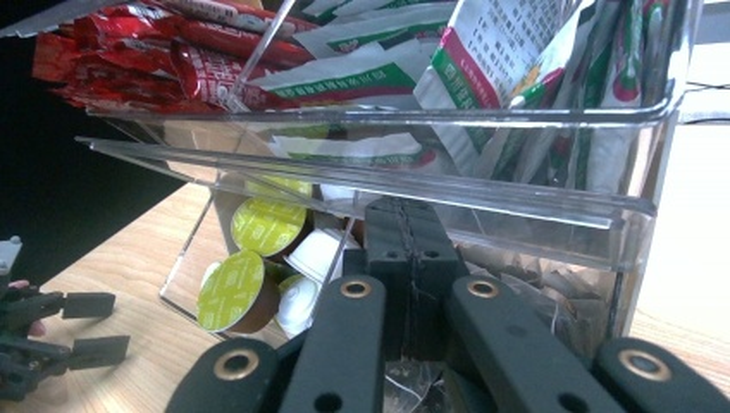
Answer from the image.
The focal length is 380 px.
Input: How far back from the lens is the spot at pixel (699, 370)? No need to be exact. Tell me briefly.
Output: The range from the camera to the spot at pixel (699, 370) is 21 centimeters.
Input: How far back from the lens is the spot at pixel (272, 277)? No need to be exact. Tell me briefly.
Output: The range from the camera to the spot at pixel (272, 277) is 23 centimeters.
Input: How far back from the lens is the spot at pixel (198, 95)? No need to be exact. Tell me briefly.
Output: The range from the camera to the spot at pixel (198, 95) is 13 centimeters.
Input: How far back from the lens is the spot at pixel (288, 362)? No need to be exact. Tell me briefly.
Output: The range from the camera to the spot at pixel (288, 362) is 6 centimeters.
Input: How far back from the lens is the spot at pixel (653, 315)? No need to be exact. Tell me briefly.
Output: The range from the camera to the spot at pixel (653, 315) is 24 centimeters.
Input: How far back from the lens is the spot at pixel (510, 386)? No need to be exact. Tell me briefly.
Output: The range from the camera to the spot at pixel (510, 386) is 5 centimeters.
